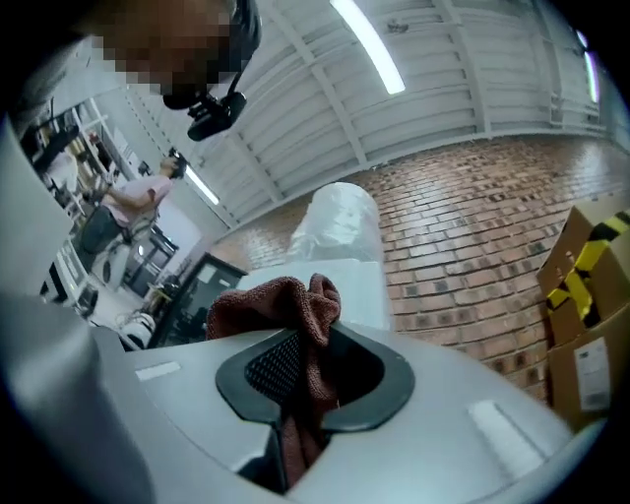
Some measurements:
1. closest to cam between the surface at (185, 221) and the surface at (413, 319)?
The surface at (413, 319)
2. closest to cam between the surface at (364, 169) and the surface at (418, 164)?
The surface at (418, 164)
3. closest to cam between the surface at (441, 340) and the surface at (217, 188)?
The surface at (441, 340)
